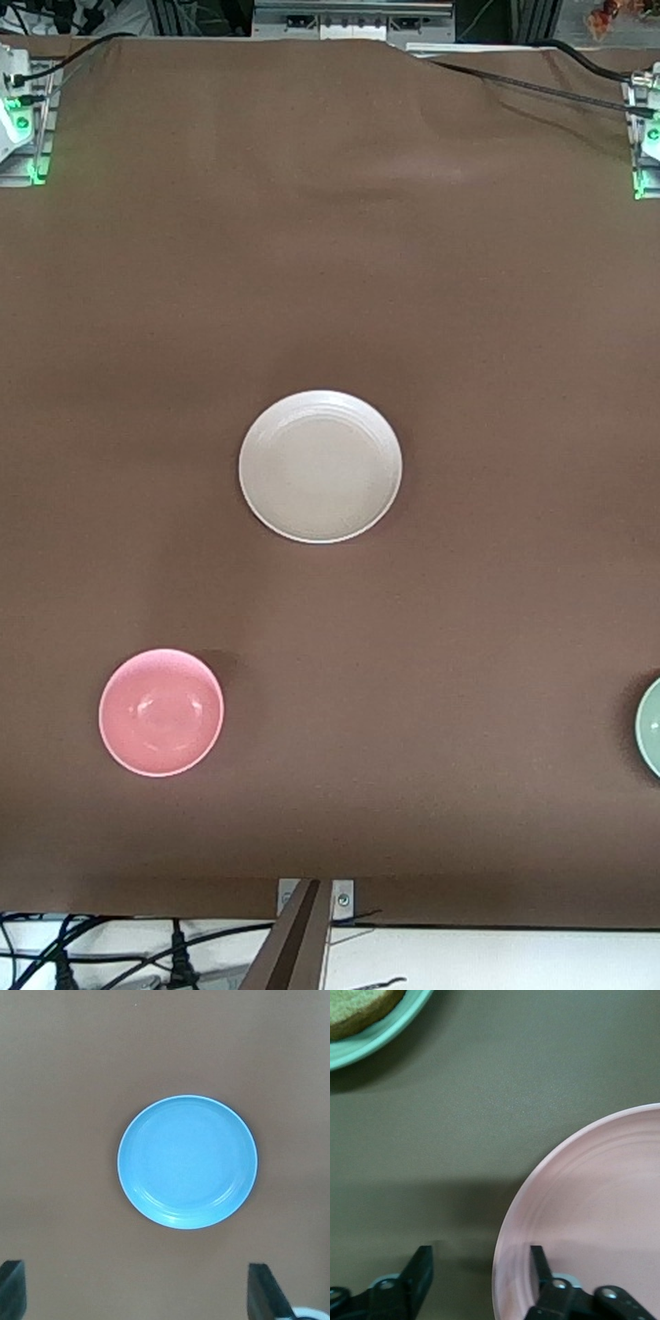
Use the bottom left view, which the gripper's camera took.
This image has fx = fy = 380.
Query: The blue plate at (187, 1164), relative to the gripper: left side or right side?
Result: Looks like right.
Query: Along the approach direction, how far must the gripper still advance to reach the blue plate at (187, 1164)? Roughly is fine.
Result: 39 centimetres ahead.
